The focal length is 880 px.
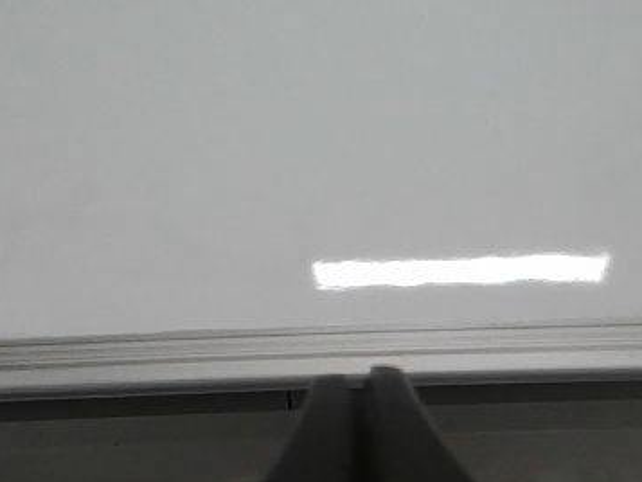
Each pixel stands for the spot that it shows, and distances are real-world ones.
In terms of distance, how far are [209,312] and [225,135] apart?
2.53 inches

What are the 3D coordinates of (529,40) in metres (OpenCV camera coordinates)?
(0.076, -0.073, 0.314)

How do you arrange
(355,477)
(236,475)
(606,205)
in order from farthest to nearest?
(236,475), (606,205), (355,477)

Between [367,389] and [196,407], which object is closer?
[367,389]

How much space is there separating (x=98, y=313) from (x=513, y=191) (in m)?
0.15

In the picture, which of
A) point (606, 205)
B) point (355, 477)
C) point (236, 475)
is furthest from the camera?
point (236, 475)

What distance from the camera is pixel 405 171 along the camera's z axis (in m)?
0.32

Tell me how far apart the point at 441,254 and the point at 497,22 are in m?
0.09

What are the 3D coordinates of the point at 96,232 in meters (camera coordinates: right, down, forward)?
(-0.081, -0.003, 0.325)

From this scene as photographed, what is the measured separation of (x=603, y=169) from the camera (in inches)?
12.14

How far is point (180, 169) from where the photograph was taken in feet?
1.06

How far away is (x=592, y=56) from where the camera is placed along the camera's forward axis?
0.31m

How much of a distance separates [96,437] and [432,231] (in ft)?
0.50

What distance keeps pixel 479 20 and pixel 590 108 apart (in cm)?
5.1

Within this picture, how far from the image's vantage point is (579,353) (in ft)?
0.99

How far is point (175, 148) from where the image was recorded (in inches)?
12.76

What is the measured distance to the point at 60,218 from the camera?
326 mm

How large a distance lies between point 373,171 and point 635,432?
155 millimetres

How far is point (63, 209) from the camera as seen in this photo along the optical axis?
32.6 cm

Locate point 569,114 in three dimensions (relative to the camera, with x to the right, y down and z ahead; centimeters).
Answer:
(8.9, -4.6, 31.1)

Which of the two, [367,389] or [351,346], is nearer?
[367,389]

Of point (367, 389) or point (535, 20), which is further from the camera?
point (535, 20)

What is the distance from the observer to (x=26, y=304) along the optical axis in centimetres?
32.5
